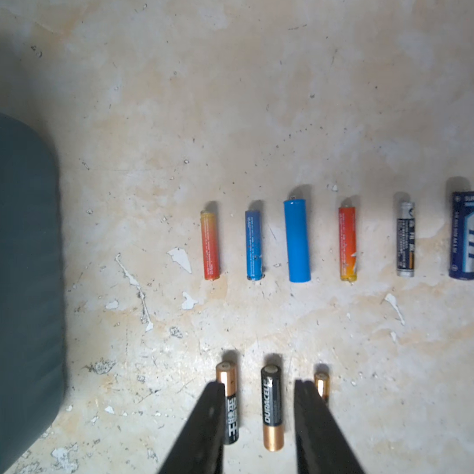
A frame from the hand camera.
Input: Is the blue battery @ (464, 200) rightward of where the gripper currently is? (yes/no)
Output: Yes.
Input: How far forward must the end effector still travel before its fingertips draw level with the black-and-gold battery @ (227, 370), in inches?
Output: The black-and-gold battery @ (227, 370) is 2.9 in ahead.
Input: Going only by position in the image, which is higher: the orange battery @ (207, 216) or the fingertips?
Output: In the image, the orange battery @ (207, 216) appears higher than the fingertips.
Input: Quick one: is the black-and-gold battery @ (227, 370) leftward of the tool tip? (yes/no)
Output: Yes.
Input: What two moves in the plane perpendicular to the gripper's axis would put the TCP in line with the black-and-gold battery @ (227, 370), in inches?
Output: The gripper should go 0.5 in to the left and 3.0 in down.
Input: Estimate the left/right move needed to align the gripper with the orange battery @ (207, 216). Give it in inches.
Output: Just about 1.0 in to the left.
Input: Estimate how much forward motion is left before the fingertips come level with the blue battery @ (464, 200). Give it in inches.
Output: The blue battery @ (464, 200) is 3.8 in ahead.
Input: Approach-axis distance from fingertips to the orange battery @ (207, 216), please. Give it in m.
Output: 0.114 m or so.
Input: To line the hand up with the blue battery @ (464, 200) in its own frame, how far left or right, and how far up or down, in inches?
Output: The alignment correction needed for the blue battery @ (464, 200) in the gripper frame is 4.8 in to the right and 1.1 in up.
